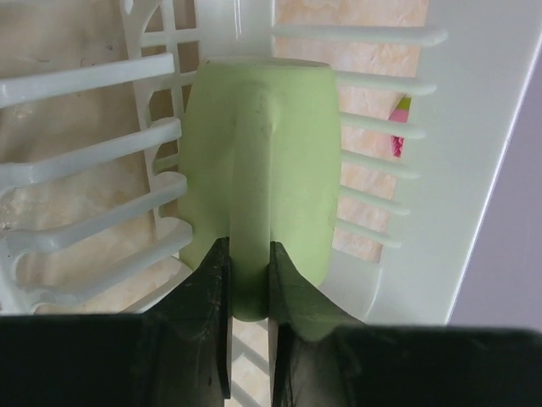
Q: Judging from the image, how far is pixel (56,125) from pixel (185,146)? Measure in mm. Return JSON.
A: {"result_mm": 54}
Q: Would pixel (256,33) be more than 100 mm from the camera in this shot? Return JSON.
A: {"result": true}
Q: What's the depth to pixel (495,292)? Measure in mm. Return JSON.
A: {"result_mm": 548}
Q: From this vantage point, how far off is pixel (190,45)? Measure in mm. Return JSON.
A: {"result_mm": 181}
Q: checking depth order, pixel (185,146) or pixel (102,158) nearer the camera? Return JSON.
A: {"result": "pixel (102,158)"}
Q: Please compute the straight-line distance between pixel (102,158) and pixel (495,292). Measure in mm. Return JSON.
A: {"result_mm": 595}
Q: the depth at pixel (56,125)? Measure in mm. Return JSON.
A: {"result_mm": 146}
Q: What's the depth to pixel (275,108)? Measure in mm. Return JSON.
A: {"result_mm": 138}
